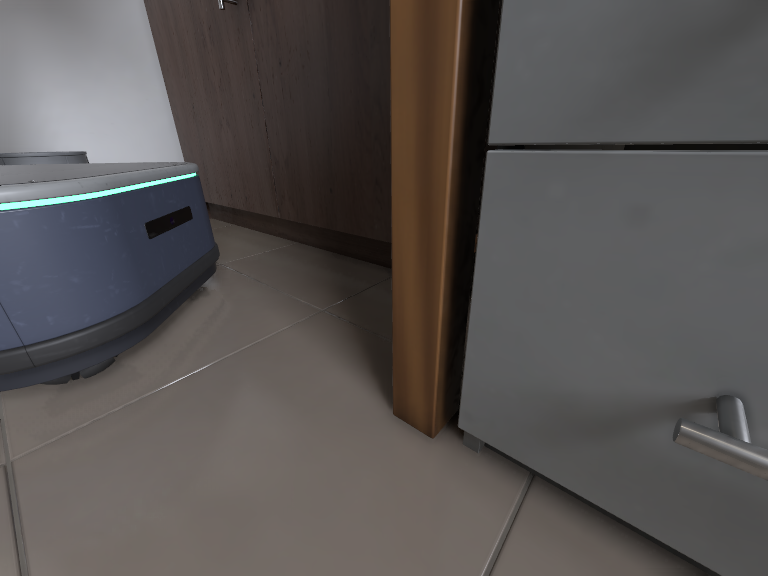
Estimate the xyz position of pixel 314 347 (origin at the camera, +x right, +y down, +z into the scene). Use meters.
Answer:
(-0.105, 0.090, 0.493)

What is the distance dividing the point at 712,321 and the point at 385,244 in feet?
2.116

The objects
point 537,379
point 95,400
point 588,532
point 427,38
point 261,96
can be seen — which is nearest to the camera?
point 427,38

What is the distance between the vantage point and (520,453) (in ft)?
0.859

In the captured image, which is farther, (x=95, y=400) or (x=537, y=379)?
(x=95, y=400)

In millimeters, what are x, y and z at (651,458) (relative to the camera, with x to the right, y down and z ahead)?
(164, 104, 198)

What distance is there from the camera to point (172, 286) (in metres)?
0.508

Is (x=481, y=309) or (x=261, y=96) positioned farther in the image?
(x=261, y=96)

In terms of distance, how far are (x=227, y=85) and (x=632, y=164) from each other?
41.36 inches

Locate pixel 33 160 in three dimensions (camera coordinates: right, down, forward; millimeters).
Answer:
(-875, -318, 810)

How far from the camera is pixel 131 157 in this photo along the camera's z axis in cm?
117.5

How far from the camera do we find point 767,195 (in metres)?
0.135

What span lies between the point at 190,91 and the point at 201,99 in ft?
0.233

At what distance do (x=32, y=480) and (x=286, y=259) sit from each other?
62.1cm

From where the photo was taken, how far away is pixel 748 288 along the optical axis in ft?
0.484

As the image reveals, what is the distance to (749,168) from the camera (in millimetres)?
136

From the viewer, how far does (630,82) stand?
0.150 meters

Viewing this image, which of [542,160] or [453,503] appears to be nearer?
[542,160]

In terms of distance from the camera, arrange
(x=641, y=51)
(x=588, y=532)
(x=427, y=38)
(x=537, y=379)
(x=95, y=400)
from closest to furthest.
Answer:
(x=641, y=51), (x=427, y=38), (x=537, y=379), (x=588, y=532), (x=95, y=400)

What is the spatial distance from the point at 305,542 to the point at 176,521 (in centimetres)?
11.2

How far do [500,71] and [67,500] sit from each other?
1.555 ft

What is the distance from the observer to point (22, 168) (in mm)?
546

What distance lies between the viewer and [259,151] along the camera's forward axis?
903 mm
